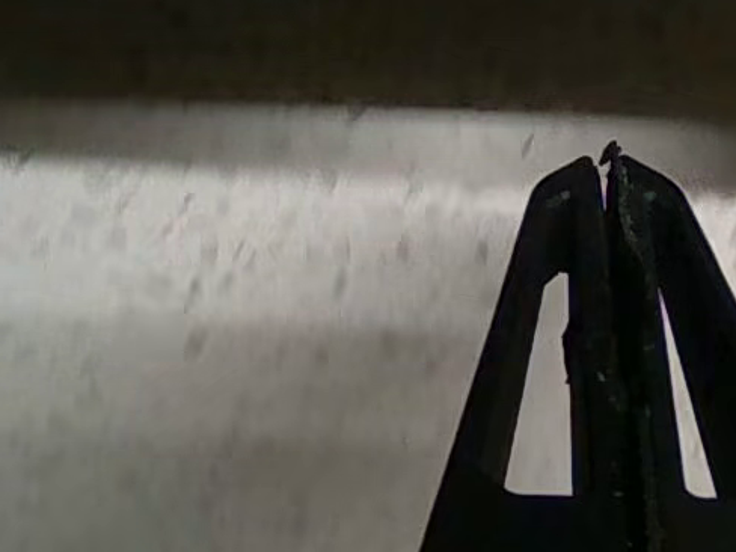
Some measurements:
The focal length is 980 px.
how far away is the spot at (453, 52) from the camera in this shot
Answer in meters. 0.15
Guess how far the spot at (239, 314) is from the lens. Answer in meters. 0.17
Is it the spot at (403, 71) or the spot at (76, 382) that's closer to the camera? spot at (403, 71)
How far is the spot at (640, 134) from where the picture was taken, in meters? 0.15
What is the distance between the camera and the spot at (291, 401), in meters? 0.18
What depth does the camera see the spot at (156, 220) at, in meters? 0.17
